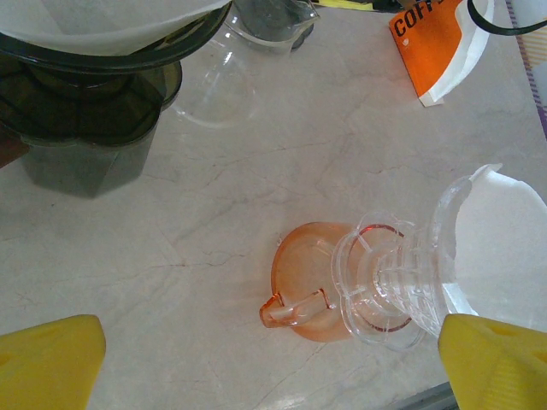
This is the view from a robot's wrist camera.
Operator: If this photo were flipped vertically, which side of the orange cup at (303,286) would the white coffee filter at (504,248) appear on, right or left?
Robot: right
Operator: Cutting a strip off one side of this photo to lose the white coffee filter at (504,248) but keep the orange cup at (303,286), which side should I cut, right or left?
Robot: right
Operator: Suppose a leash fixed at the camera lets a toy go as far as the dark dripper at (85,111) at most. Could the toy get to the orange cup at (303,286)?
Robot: no
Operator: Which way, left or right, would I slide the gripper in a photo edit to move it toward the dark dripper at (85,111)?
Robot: left
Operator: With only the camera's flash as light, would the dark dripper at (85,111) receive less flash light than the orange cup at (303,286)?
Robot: no
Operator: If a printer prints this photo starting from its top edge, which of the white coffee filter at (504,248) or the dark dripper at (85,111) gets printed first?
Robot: the dark dripper
